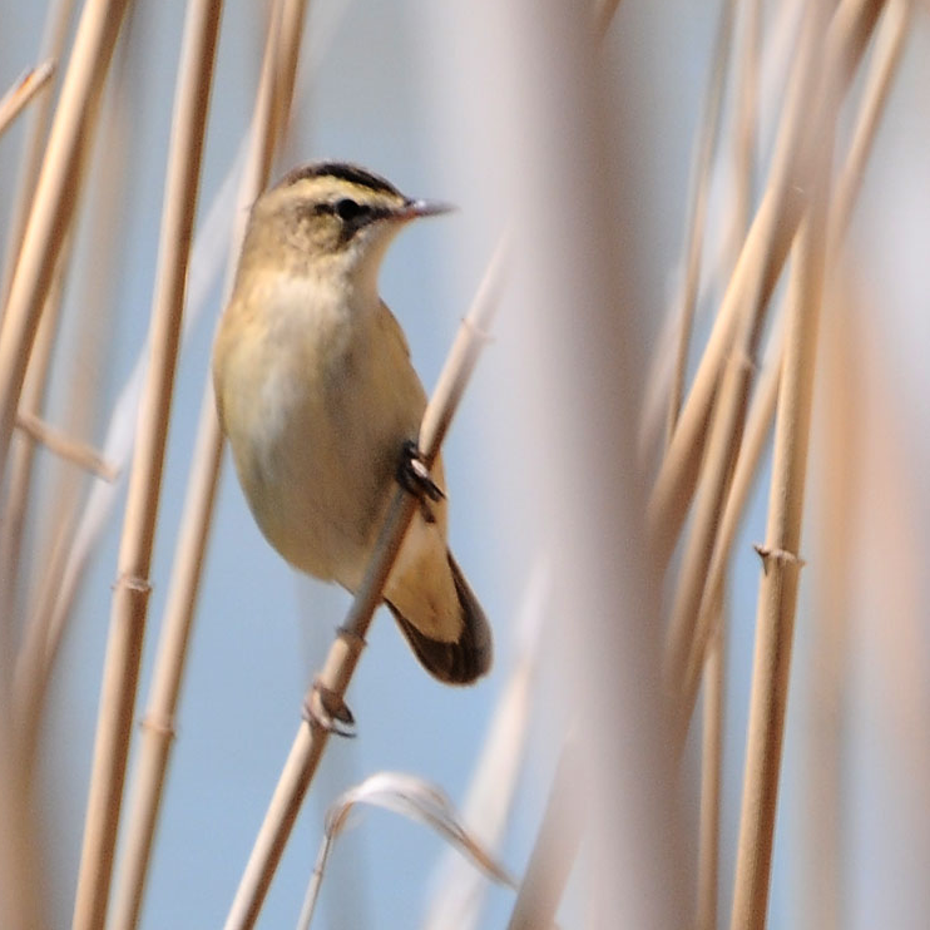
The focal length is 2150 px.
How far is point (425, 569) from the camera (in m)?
0.462
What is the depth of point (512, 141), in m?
0.227
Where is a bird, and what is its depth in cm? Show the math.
Position in the image: (341, 405)
Endpoints: (281, 179), (435, 676)
Apparent size = √((435 - 281)² + (676 - 179)²) = 520 px
Actual size ≈ 10.6 cm
Distance = focal length · actual size / apparent size = 2150 · 10.6 / 520 = 43.8 cm
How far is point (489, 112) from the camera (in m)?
0.228
